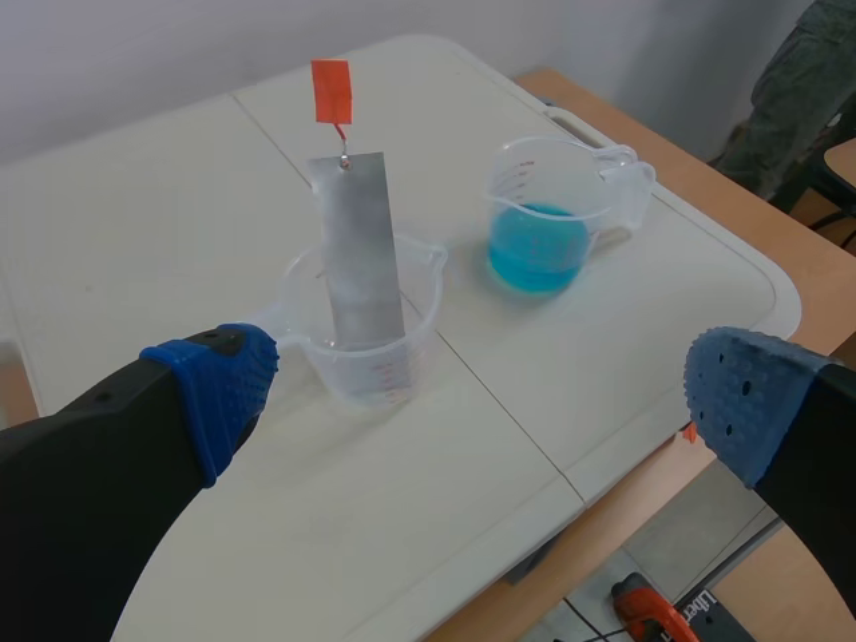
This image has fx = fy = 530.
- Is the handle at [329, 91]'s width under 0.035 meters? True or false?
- true
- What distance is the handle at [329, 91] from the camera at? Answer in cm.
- 28.8 centimeters
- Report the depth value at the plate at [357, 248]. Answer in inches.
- 12.6 inches
